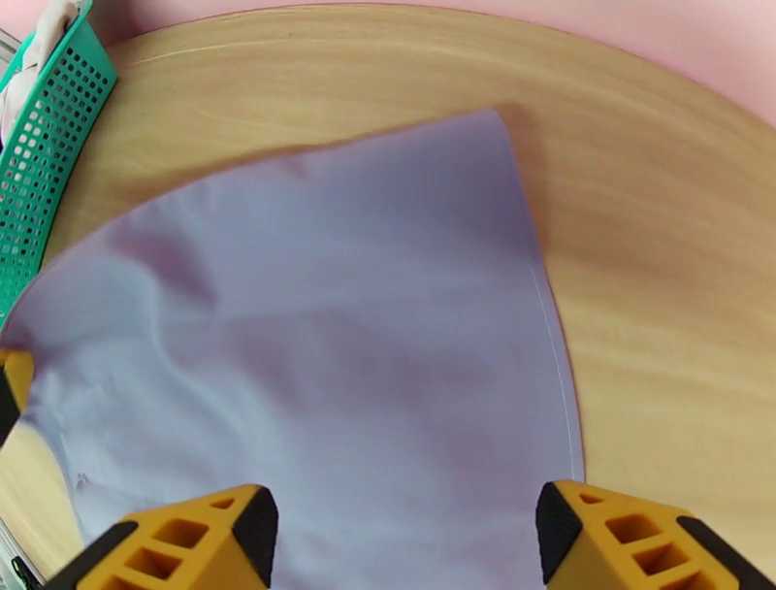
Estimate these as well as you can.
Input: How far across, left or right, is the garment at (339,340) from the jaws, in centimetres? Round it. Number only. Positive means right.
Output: -3
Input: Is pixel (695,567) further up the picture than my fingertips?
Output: no
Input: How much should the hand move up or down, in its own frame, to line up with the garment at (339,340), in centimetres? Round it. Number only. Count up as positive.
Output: -3
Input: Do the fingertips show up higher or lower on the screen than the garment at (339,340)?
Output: lower
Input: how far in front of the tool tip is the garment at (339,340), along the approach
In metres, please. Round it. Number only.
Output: 0.12
